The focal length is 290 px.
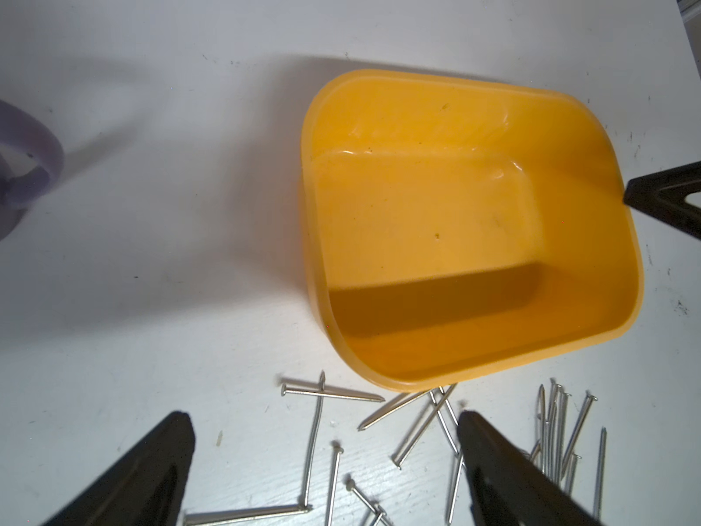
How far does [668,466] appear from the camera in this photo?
313 millimetres

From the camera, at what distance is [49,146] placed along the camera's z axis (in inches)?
3.83

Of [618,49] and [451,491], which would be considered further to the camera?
[618,49]

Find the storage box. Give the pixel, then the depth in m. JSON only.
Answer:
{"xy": [457, 228], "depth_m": 0.253}

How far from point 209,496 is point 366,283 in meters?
0.152

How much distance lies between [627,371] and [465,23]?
35.5cm

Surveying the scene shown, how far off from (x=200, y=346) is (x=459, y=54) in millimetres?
325

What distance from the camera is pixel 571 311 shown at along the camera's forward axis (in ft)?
0.786

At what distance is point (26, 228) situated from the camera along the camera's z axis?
0.147 meters

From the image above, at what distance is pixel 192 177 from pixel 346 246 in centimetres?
11.1

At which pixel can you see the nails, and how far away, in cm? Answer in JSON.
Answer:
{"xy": [332, 395], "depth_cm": 19.4}

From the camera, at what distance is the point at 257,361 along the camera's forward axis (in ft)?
0.601

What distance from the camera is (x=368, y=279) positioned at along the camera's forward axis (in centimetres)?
21.6

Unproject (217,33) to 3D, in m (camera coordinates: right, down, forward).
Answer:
(-0.096, -0.155, 0.202)

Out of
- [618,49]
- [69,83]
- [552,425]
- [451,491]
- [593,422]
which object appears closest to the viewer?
[69,83]

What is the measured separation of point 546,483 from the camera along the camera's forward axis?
0.070 meters

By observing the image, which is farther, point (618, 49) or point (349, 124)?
point (618, 49)

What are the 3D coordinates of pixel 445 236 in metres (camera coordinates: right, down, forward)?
(0.076, -0.020, 0.247)

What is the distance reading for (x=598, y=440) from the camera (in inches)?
11.18
